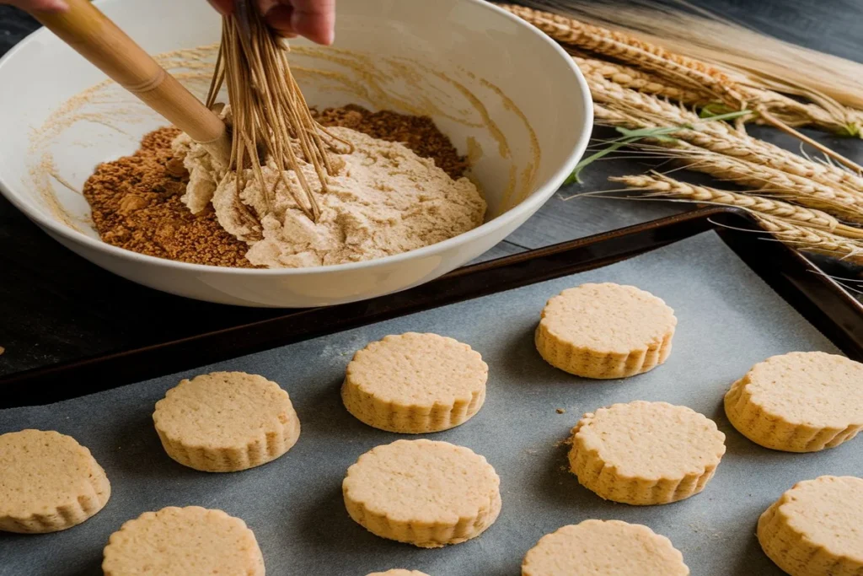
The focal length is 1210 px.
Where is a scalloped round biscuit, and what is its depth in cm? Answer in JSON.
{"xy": [645, 453], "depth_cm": 47.6}
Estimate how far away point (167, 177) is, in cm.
54.2
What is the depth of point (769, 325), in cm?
54.4
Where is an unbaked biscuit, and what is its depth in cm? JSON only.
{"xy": [422, 493], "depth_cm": 46.1}
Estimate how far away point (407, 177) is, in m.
0.535
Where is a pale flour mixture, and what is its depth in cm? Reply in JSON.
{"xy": [350, 208], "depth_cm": 50.2}
